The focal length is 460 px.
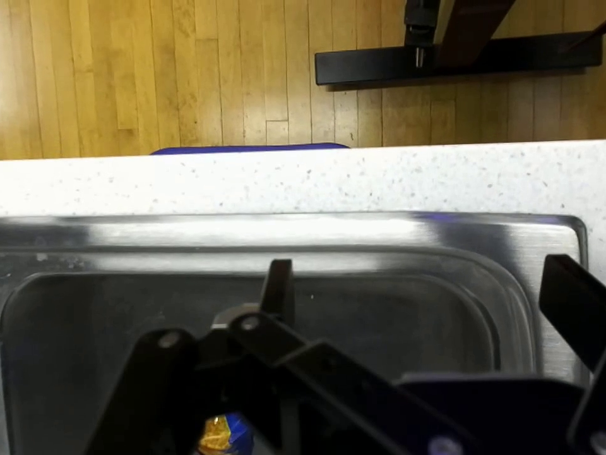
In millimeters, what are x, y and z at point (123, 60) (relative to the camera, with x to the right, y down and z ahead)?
(-477, -446, 1256)

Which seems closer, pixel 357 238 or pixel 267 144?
pixel 357 238

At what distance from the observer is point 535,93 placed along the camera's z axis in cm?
103.7

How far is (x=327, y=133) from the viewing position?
1159 mm

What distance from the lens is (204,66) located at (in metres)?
1.21

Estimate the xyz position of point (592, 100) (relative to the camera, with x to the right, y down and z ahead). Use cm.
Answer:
(66.1, -29.1, 101.2)

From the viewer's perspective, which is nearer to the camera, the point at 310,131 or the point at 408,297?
the point at 408,297

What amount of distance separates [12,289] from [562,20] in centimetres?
116.6

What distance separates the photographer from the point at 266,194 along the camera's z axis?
11.69 inches

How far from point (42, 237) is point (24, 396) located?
0.14m

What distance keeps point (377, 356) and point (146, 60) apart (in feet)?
3.62

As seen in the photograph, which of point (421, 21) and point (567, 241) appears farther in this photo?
point (421, 21)

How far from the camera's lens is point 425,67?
1042mm

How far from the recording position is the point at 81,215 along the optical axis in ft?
1.08

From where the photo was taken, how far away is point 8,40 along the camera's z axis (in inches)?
51.90

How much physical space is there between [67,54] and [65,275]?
3.819 feet

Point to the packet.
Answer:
(242, 436)

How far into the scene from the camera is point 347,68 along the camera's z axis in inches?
42.78
